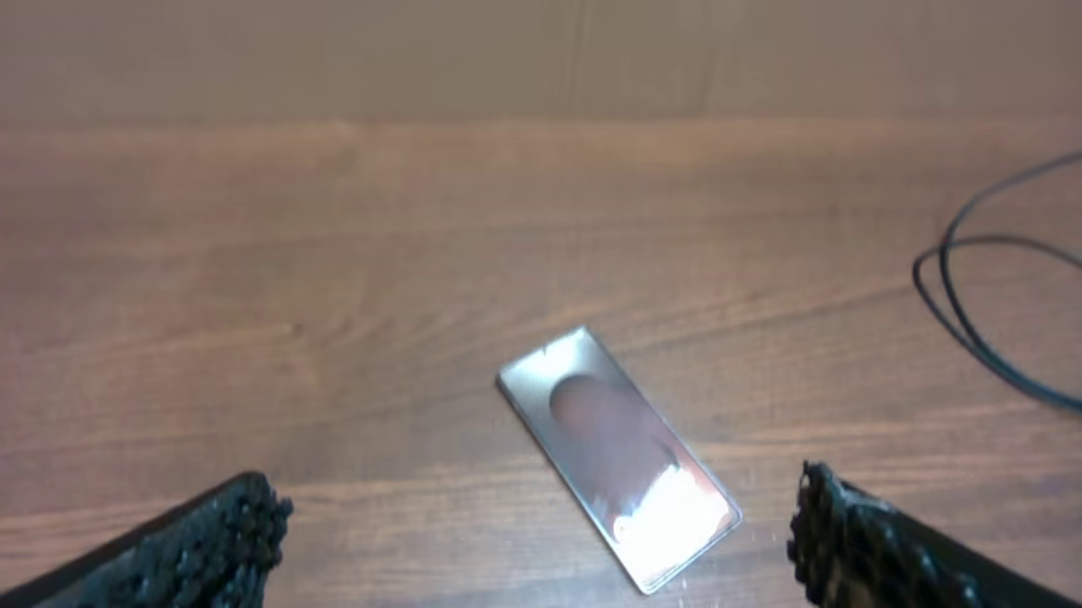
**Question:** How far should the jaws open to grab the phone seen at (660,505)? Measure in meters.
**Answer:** 0.079 m.

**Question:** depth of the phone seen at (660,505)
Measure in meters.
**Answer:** 0.328 m.

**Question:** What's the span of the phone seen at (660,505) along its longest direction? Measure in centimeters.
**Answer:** 16.2 cm.

